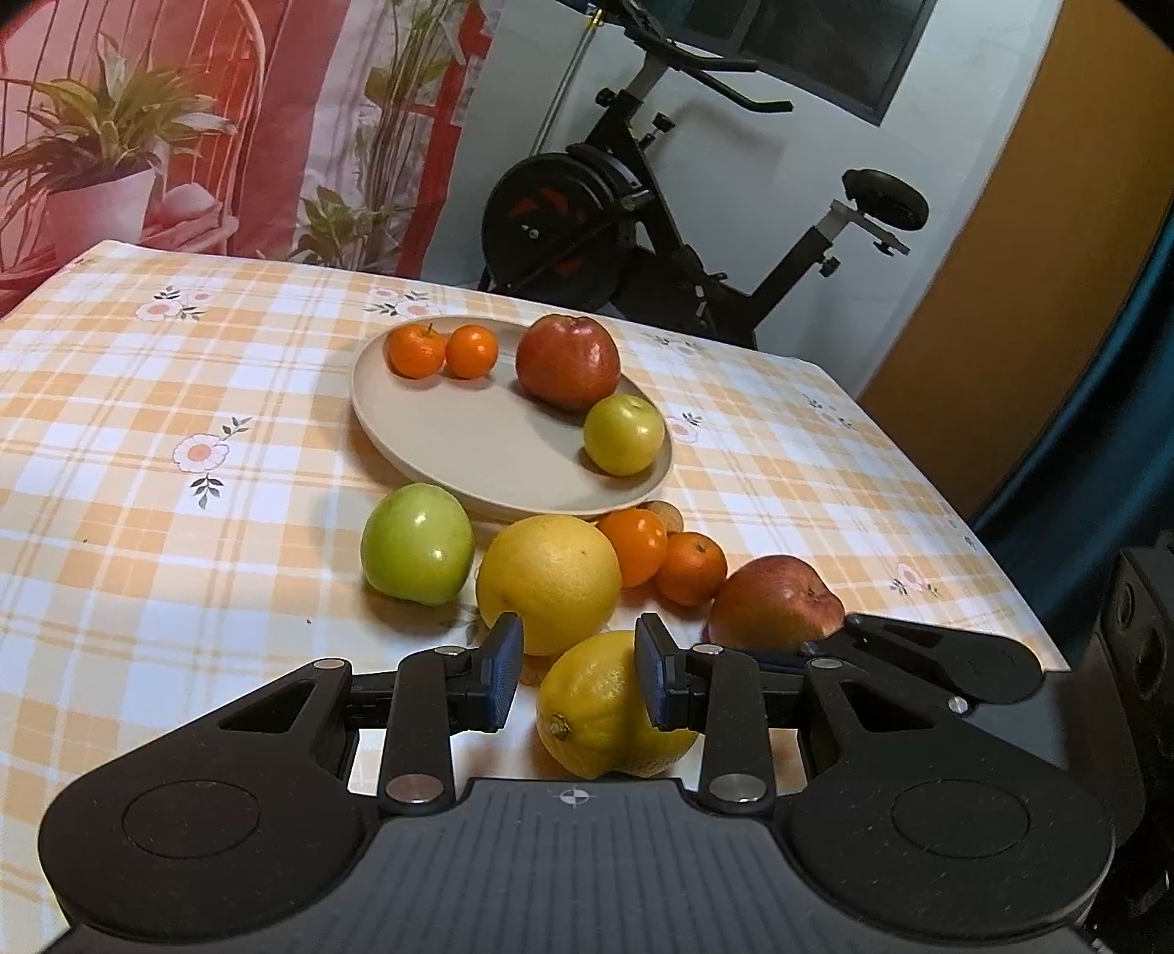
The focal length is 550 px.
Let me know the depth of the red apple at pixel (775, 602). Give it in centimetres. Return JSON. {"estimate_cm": 21.8}
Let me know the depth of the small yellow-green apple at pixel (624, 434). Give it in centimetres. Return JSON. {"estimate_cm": 30.3}
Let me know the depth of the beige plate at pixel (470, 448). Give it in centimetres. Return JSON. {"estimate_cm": 30.2}
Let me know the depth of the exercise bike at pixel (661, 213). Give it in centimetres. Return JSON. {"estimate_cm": 119.3}
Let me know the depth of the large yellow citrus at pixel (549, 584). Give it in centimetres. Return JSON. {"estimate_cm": 19.5}
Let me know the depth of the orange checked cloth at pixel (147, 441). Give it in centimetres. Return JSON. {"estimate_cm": 22.2}
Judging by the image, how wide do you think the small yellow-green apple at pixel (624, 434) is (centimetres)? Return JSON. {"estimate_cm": 4.8}
